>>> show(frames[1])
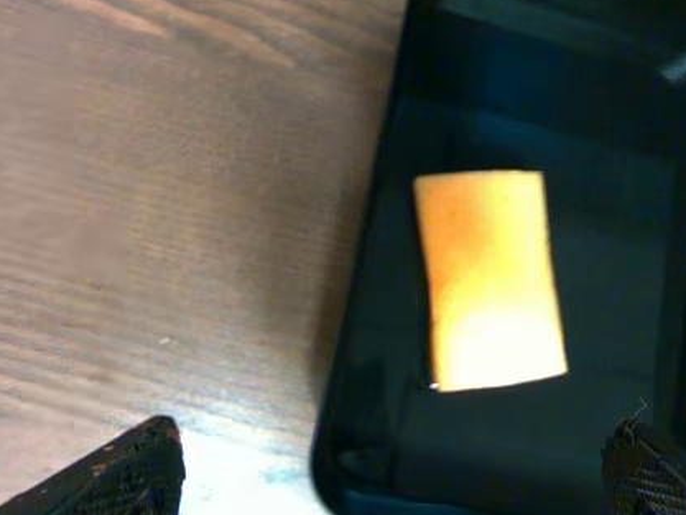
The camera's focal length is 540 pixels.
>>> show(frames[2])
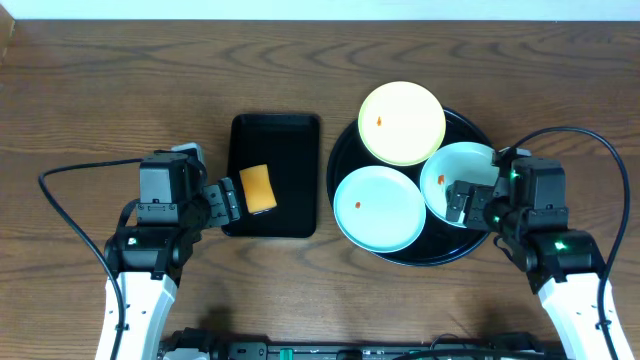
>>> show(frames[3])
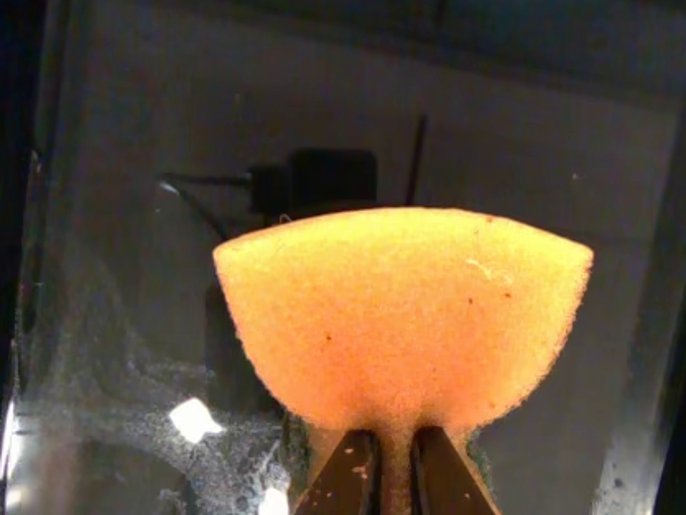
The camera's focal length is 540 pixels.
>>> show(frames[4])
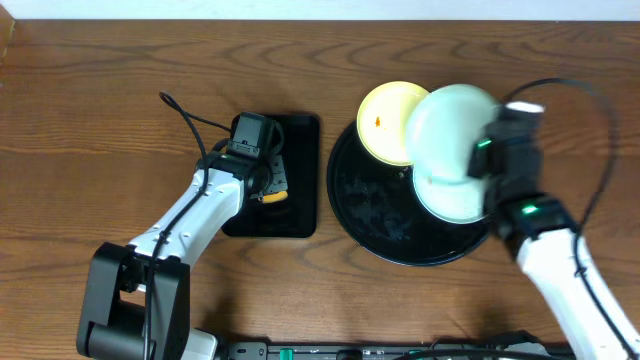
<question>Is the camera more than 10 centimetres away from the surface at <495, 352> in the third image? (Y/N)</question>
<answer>N</answer>
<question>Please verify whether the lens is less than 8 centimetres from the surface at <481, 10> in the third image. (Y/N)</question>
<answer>N</answer>
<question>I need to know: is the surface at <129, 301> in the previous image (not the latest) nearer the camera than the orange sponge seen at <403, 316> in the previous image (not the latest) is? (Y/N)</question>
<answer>N</answer>
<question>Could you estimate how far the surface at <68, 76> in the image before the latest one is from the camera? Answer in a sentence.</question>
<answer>The scene depth at the surface at <68, 76> in the image before the latest one is 12.4 centimetres.</answer>
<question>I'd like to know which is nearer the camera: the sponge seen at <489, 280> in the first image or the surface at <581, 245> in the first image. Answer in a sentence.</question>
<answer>Of the sponge seen at <489, 280> in the first image and the surface at <581, 245> in the first image, the camera is closer to the sponge seen at <489, 280> in the first image.</answer>
